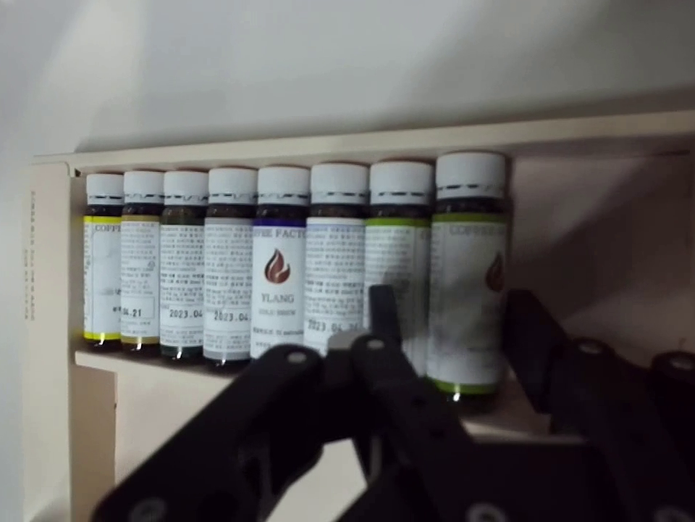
What is the depth value of the green-banded end bottle at (470, 254)? Roughly is fine. Answer in a sentence. The camera is 16 centimeters from the green-banded end bottle at (470, 254).
distance from camera to the surface at (680, 133)? Roughly is fine. Tell me briefly. 14 centimeters, roughly.
Work out how far the surface at (188, 328) is from the camera's viewpoint. Roughly is fine. Tell me briefly. Roughly 22 centimeters from the viewpoint.
